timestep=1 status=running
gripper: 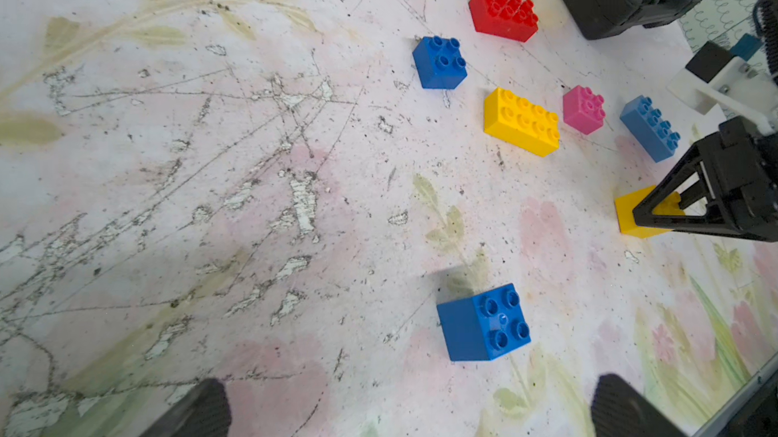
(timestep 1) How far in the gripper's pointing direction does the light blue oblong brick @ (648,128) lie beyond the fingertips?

Approx. 12.9 inches

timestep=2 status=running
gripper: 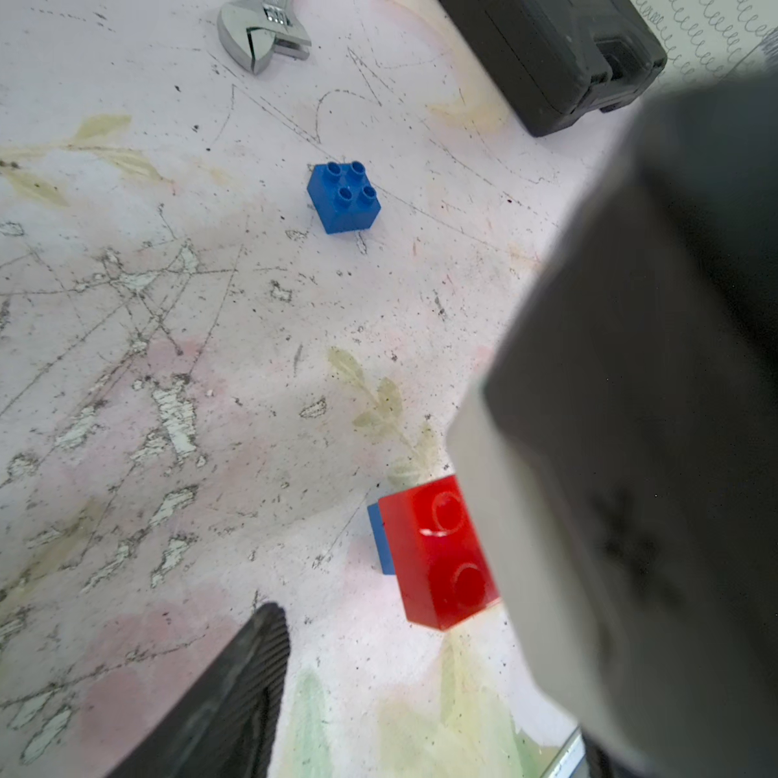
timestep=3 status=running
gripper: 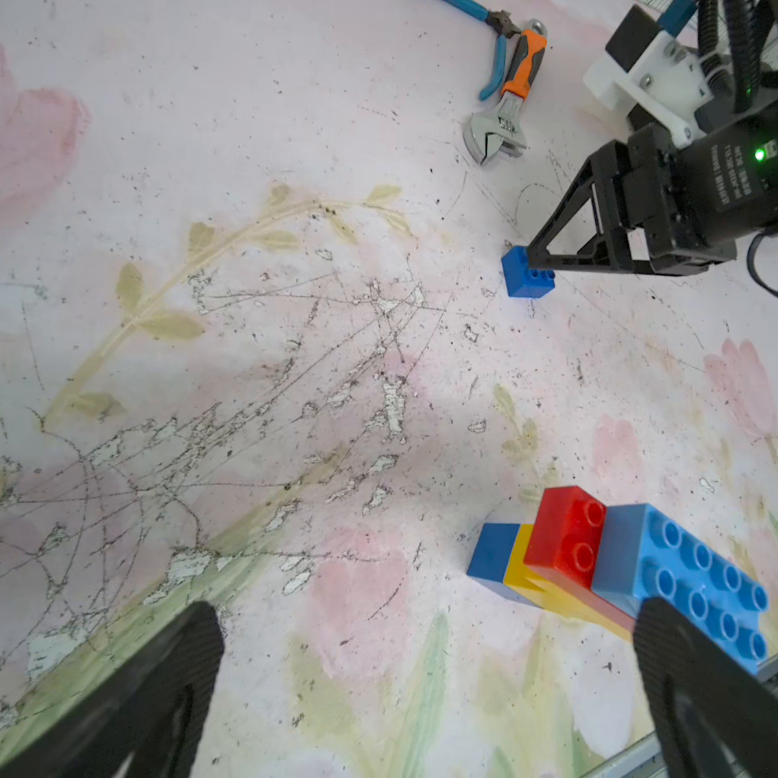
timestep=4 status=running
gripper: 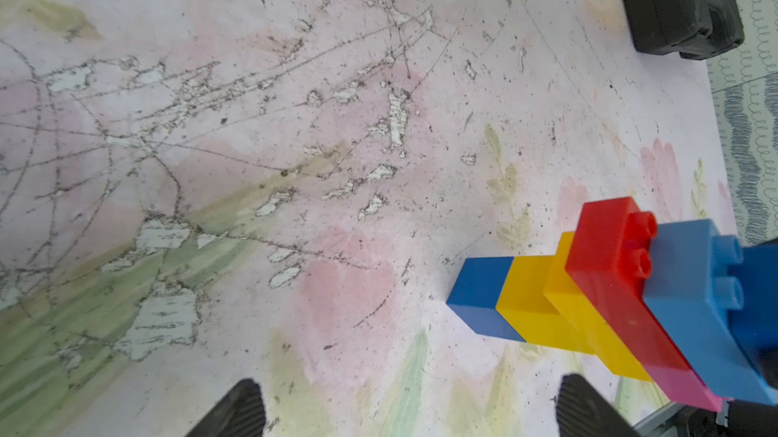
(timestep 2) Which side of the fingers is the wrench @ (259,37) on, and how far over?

Left by 4.1 inches

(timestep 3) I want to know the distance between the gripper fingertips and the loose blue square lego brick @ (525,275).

Approx. 10.6 inches

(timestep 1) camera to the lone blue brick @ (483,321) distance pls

Approx. 8.1 inches

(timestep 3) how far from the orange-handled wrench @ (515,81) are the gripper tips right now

Approx. 16.9 inches

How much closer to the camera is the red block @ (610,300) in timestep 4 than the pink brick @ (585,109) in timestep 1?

8.5 inches

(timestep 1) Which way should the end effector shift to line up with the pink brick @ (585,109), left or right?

Right

